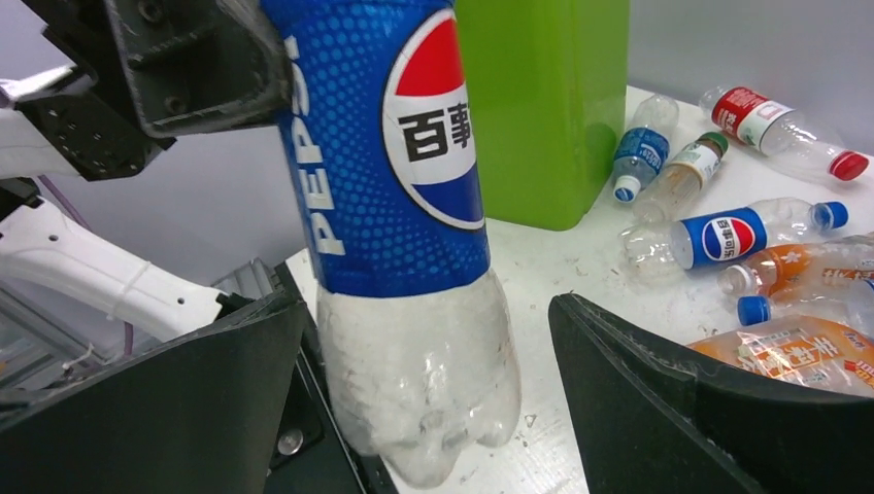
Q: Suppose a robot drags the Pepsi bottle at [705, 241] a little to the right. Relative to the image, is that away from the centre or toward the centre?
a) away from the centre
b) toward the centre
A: a)
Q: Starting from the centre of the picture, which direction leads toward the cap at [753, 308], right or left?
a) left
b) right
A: b)
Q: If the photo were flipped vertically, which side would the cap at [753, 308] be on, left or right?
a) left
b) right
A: b)
